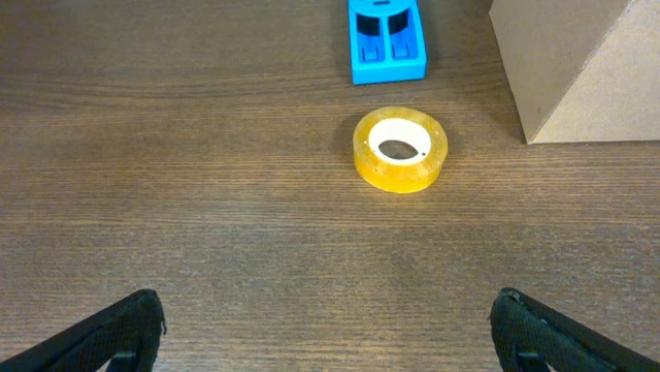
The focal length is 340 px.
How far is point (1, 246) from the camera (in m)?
0.218
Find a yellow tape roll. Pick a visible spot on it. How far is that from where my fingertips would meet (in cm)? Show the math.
Where the fingertips would meet: pixel (328, 305), depth ≈ 9.5 cm
Yellow tape roll: pixel (402, 176), depth ≈ 19.5 cm
Ahead = object depth - fingertip depth = 19.5 - 9.5 = 10.0 cm
Right of the fingertips ≈ 4.2 cm
Down from the fingertips ≈ -4.0 cm
Total distance = √(ahead² + right² + down²) = √(10.0² + 4.2² + (-4.0)²) = 11.6 cm
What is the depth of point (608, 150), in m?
0.206
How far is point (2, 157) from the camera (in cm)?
25.6
